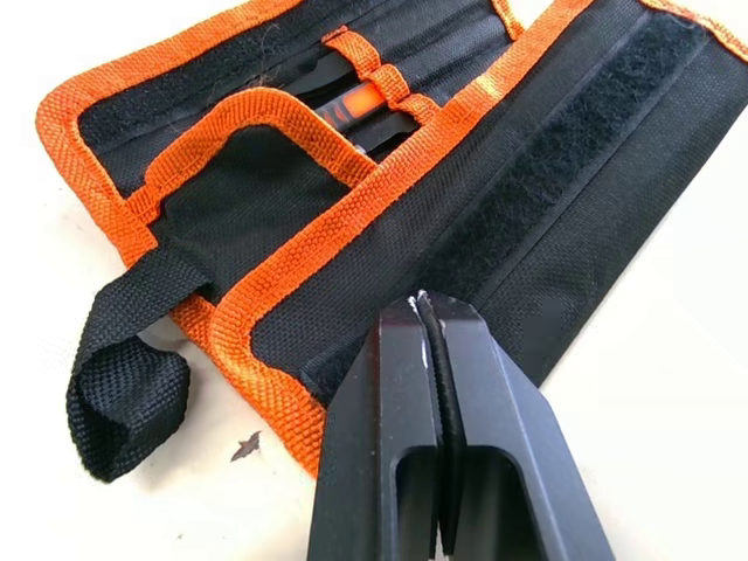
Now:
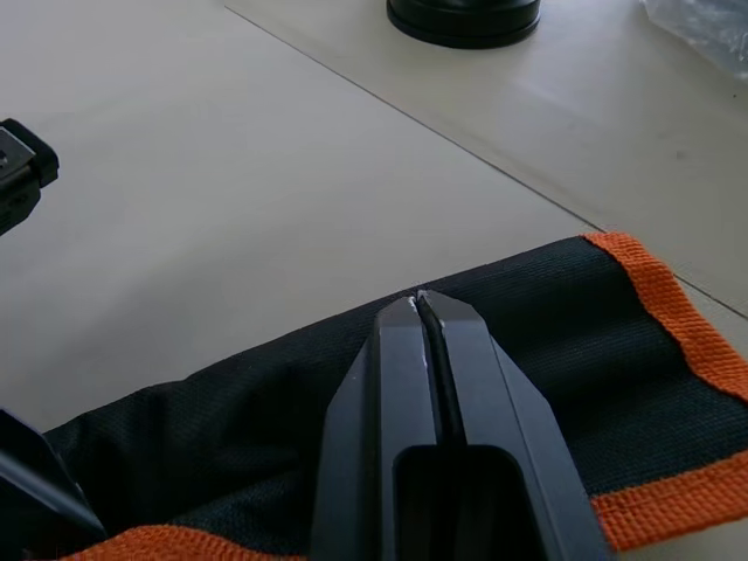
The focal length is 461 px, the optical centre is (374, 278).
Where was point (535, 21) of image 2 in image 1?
out of view
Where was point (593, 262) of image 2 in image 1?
moved
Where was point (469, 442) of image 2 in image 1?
on the gripper
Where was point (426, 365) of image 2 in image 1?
on the gripper
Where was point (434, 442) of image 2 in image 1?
on the gripper
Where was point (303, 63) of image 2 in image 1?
out of view
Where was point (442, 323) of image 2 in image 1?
on the gripper
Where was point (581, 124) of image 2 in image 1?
out of view
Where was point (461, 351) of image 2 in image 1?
on the gripper
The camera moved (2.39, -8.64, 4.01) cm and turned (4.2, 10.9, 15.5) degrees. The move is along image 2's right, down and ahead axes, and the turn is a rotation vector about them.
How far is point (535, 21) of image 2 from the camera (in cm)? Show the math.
Same point in image 1: out of view, so can't triangulate
Estimated depth ≈ 26.8 cm
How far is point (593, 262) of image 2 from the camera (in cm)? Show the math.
Same point in image 1: it moved, so can't triangulate
Estimated depth ≈ 11.7 cm
